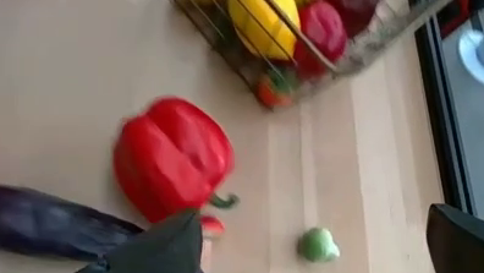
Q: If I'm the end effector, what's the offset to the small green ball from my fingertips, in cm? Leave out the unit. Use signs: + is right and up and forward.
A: 2.5, -12.2, 18.1
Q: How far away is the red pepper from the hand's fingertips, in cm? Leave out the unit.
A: 16.3
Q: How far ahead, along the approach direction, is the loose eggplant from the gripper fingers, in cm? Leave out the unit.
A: 11.6
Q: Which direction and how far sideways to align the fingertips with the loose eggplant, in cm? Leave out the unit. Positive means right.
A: -15.3
